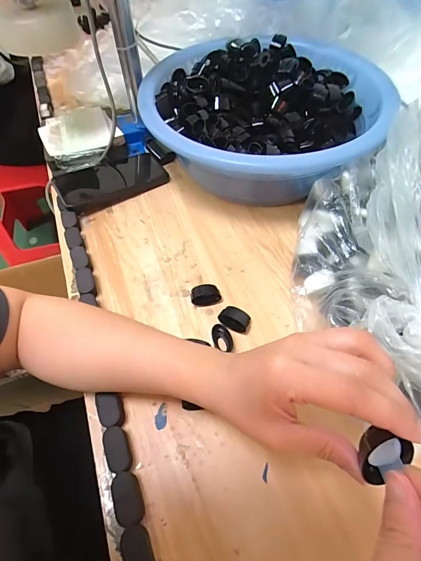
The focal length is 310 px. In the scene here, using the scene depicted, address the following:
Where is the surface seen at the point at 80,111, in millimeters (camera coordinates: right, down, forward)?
(-255, -334, 614)

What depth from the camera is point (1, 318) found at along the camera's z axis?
0.267 m

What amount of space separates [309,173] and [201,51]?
355mm

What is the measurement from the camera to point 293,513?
25.2cm

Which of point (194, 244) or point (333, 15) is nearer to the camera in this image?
point (194, 244)

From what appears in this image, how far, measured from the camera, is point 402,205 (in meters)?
0.275

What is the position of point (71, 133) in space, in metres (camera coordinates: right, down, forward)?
(-0.229, -0.242, 0.512)

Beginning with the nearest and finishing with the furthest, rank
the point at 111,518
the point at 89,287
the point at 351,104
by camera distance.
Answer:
the point at 111,518 < the point at 89,287 < the point at 351,104

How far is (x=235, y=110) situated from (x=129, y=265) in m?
0.316

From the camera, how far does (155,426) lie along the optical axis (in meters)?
0.292

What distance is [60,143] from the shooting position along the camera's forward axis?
495 millimetres

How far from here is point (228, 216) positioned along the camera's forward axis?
0.449m

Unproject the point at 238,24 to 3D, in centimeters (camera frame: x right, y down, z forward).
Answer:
(5.0, -46.1, 56.1)

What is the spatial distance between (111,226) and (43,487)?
0.328 m

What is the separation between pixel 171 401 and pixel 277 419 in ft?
0.476

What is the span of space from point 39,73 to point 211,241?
23.76 inches

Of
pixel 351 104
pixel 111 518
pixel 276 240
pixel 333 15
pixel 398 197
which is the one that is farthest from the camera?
pixel 333 15

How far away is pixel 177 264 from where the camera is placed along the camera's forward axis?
40.3 centimetres

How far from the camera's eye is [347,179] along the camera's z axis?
37.0cm

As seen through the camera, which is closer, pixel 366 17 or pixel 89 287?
pixel 89 287

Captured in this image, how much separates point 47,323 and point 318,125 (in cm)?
46.1

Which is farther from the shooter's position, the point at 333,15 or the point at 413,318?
the point at 333,15

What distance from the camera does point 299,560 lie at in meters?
0.234
